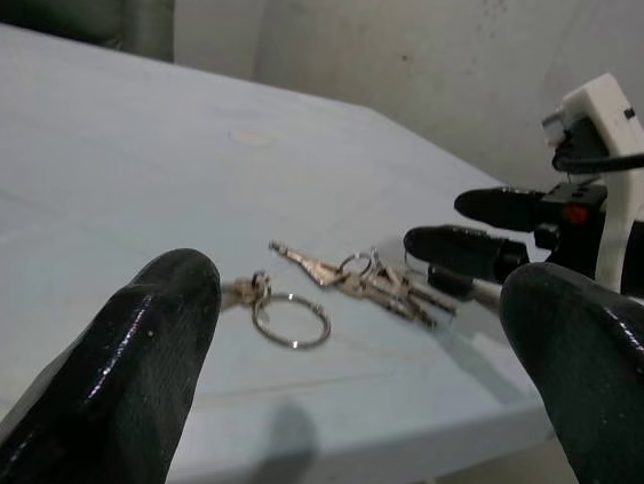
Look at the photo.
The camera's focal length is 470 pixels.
Question: i need the depth for the spot at pixel (316, 172)
Report lengths in centimetres.
Answer: Maybe 47.6 centimetres.

Question: i need the depth for the spot at pixel (418, 465)
Report lengths in centimetres.
Answer: Maybe 20.3 centimetres.

Question: i need the depth for the spot at pixel (100, 271)
Report lengths in centimetres.
Answer: Maybe 23.4 centimetres.

Question: i need the depth for the spot at pixel (352, 278)
Report lengths in centimetres.
Answer: Maybe 29.6 centimetres.

Question: i need the depth for the spot at pixel (85, 359)
Report lengths in centimetres.
Answer: Maybe 6.2 centimetres.

Question: i need the depth for the spot at pixel (388, 248)
Report lengths in centimetres.
Answer: Maybe 35.5 centimetres.

Question: How far away does the spot at pixel (152, 375) sit from the point where this was shot? Report lengths in centimetres.
Answer: About 6.8 centimetres.

Question: How far apart, point to point, are the spot at pixel (418, 465) and the spot at pixel (152, 375)? Report lengths in centimetres.
Answer: Roughly 17.0 centimetres.

